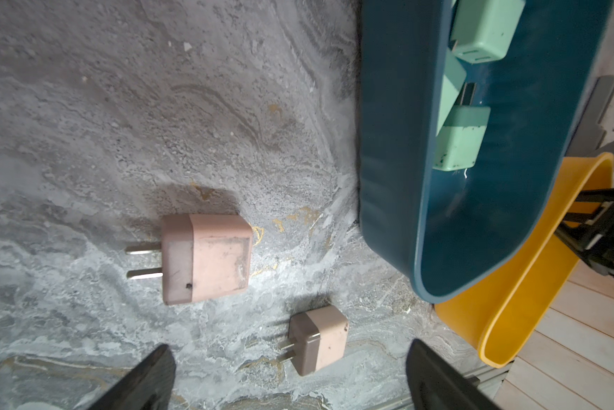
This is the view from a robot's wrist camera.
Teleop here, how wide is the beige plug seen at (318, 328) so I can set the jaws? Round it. 6 cm or so.
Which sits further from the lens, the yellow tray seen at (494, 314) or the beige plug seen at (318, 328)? That would be the yellow tray.
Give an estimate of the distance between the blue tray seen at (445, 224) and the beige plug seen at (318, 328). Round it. About 16 cm.
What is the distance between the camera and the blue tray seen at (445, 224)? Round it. Roughly 23 cm from the viewpoint.
